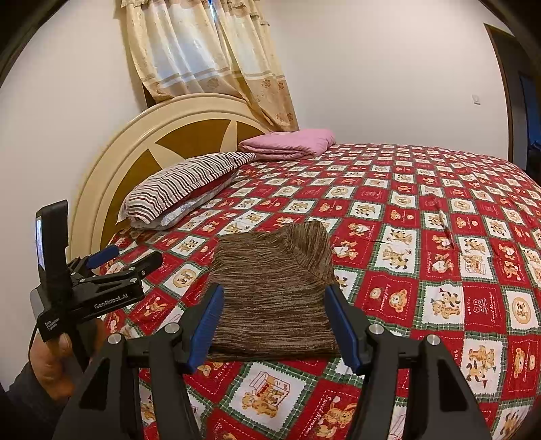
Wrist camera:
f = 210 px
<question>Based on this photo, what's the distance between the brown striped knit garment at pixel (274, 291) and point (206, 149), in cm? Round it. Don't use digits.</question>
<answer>One hundred nine centimetres.</answer>
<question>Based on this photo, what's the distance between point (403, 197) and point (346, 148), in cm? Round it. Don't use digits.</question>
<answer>Seventy-nine centimetres.</answer>
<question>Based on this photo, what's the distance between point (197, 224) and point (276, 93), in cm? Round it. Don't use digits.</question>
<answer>One hundred forty-eight centimetres.</answer>
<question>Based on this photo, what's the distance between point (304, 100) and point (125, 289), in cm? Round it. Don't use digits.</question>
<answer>Two hundred twenty-two centimetres.</answer>
